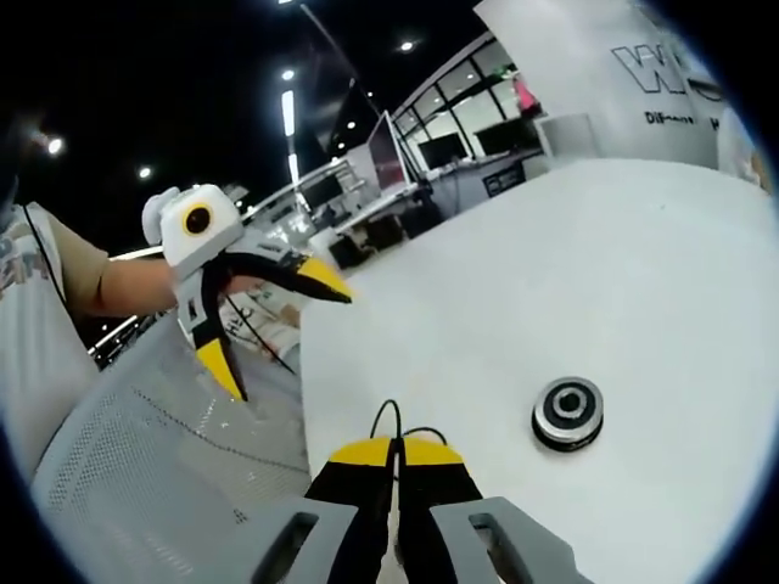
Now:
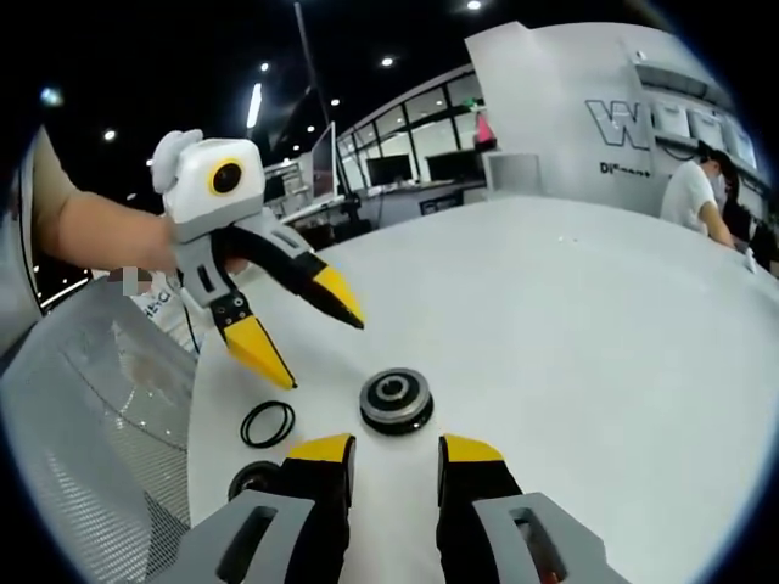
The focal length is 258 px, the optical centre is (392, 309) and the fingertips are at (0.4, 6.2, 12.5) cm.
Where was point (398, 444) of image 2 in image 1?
[567, 460]
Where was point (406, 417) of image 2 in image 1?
[581, 435]
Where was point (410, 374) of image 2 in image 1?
[586, 385]
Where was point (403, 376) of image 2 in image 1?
[579, 388]
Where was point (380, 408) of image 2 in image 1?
[555, 424]
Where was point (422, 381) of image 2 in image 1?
[597, 394]
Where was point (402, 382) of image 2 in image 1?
[579, 396]
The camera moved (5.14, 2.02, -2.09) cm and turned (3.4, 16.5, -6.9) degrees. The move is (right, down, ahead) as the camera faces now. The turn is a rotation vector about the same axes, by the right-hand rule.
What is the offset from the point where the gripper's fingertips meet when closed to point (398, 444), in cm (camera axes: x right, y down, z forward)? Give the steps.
Same point in image 1: (567, 460)
Lens distortion: too large to triangulate
Depth by eye ~ 13.3 cm
Right of the camera ~ 0.3 cm
Down from the camera ~ 7.7 cm
Offset = (right, down, depth) - fingertips = (0.3, 7.7, 13.3) - (0.4, 6.2, 12.5) = (-0.1, 1.5, 0.8) cm
If I closed now, would that point be between the fingertips? maybe
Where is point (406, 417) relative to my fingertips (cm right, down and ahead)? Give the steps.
Same point in image 1: (581, 435)
Lens distortion: too large to triangulate
Depth by eye ~ 13.2 cm
Right of the camera ~ 0.8 cm
Down from the camera ~ 5.9 cm
Offset = (right, down, depth) - fingertips = (0.8, 5.9, 13.2) - (0.4, 6.2, 12.5) = (0.4, -0.3, 0.7) cm
If I closed now, would that point be between the fingertips? maybe
